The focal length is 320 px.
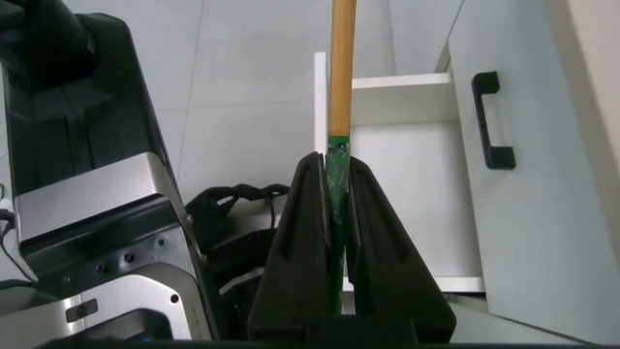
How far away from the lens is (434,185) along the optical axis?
568 millimetres

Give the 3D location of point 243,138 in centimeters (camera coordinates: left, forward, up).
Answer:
(22.4, 109.6, 12.3)

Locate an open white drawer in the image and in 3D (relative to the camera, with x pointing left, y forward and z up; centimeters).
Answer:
(407, 184), at (-17.9, 56.8, -2.0)

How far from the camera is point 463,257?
530mm

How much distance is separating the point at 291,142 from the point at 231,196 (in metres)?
0.322

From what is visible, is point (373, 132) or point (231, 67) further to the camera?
point (231, 67)

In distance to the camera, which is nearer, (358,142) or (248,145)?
(358,142)

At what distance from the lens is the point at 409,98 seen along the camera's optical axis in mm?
544

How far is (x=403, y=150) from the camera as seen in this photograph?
1.939 feet

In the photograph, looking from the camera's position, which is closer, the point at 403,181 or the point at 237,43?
the point at 403,181

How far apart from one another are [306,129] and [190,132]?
447 millimetres

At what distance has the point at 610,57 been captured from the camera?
0.194m

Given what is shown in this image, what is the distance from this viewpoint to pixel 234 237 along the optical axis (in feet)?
2.613

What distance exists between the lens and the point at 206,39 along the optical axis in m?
1.271

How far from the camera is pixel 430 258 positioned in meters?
0.529

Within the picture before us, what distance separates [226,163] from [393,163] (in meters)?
0.668

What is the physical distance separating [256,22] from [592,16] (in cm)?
119.0

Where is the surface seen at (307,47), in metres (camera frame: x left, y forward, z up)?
(0.002, 1.123, 0.448)
